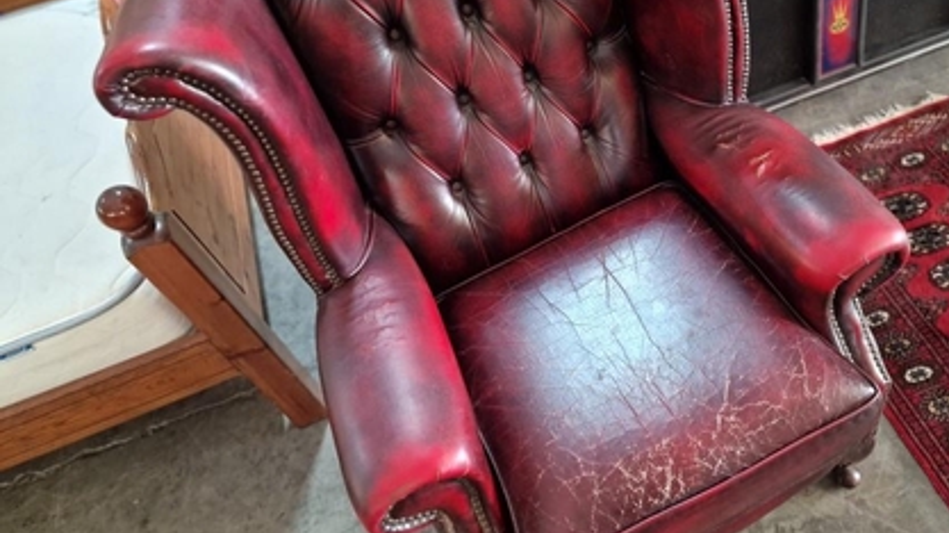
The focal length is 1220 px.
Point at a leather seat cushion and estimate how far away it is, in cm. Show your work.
Location: (645, 392)
Edges: (467, 379), (881, 406)
Size in the image = √((881 − 467)² + (406 − 379)²) = 415 px
Actual size ≈ 50.2 cm
Depth = focal length × actual size / size in the image = 1220 × 50.2 / 415 = 147.6 cm
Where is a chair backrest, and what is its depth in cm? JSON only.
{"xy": [454, 10], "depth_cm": 158.1}
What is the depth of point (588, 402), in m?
1.473
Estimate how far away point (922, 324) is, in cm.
190.1
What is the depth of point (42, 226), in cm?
179.2
